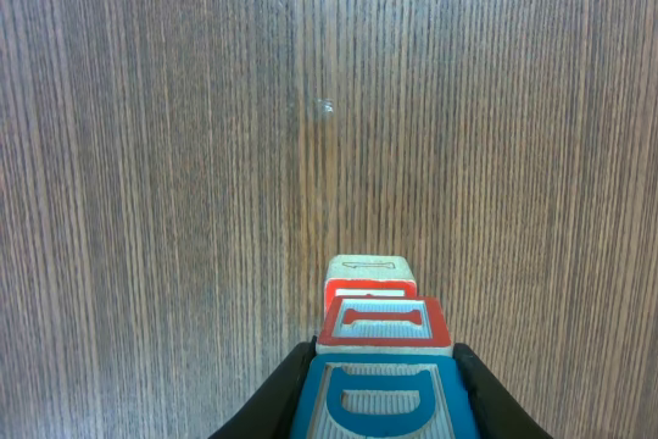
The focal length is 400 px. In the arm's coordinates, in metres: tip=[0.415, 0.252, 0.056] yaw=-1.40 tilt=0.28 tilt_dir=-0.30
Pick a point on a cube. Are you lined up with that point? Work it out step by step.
Cube: at (363, 274)
Going straight down, the gripper lands at: (365, 276)
Gap right in the picture ~ -0.003 m
Gap up in the picture ~ 0.009 m
Picture right, in the arm's axes = (cos(yaw), sin(yaw)) = (cos(-1.40), sin(-1.40)) = (0.170, -0.985)
Picture up, in the arm's axes = (-sin(yaw), cos(yaw)) = (0.985, 0.170)
Move = gap right * picture right + gap up * picture up = -0.003 * (0.170, -0.985) + 0.009 * (0.985, 0.170) = (0.008, 0.004) m
Goal = tip + move = (0.415, 0.252) + (0.008, 0.004) = (0.423, 0.256) m
Distance to move = sqrt(0.008**2 + 0.004**2) = 0.009 m
Lined up (within 0.02 m)? 0.009 < 0.02, so yes
